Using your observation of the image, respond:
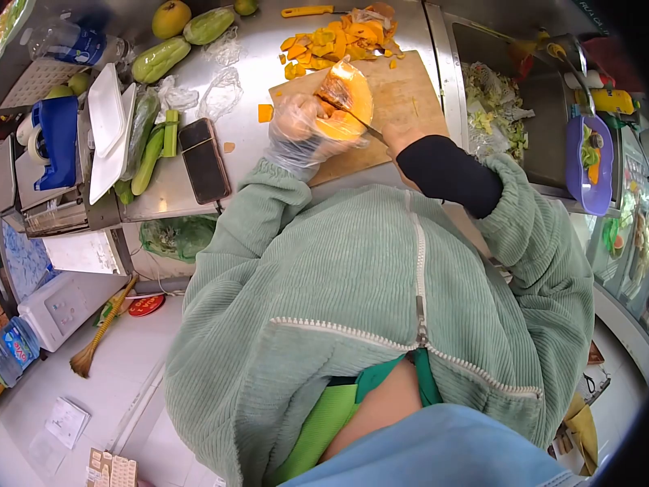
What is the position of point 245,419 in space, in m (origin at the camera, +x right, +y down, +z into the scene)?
(-0.037, 0.089, 0.098)

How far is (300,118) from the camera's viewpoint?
0.292m

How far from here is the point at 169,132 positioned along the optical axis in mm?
384

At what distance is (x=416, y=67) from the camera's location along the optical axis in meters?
0.361

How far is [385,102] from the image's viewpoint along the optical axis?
1.277 feet

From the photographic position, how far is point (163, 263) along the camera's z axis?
1.460m

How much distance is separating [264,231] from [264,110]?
0.750 ft

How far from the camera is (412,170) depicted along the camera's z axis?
0.253 m

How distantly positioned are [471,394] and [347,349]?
0.098 meters

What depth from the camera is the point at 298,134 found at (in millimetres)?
303

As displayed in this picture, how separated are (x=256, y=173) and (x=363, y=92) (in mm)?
200

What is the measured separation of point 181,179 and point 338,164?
0.316 m

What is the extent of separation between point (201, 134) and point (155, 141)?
136 mm

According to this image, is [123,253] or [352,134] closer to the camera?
[352,134]

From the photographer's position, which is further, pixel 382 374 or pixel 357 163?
pixel 357 163

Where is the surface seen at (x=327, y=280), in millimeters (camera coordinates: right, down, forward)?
(3, 32, 214)

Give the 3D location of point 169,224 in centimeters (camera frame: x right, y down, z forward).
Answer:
(-82.8, -10.7, 115.0)

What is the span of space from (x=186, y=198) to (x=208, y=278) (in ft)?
0.788

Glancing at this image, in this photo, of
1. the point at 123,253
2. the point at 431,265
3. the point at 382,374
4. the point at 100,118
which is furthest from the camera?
the point at 123,253

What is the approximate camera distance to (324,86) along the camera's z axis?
30.1 cm

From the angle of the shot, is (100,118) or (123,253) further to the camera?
(123,253)

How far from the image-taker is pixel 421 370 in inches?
6.29

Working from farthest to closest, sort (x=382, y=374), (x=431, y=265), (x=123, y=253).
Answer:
(x=123, y=253)
(x=431, y=265)
(x=382, y=374)
